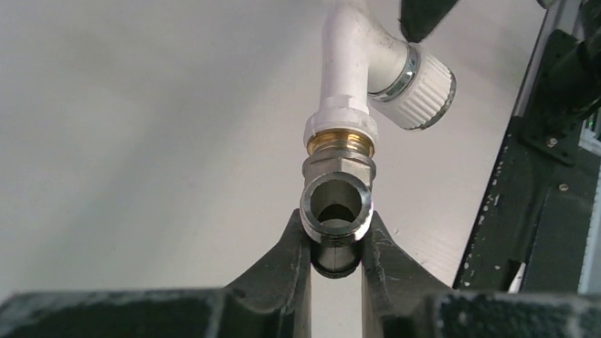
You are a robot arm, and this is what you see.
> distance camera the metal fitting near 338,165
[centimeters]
12.8 cm
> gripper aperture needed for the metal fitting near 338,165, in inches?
0.8 in
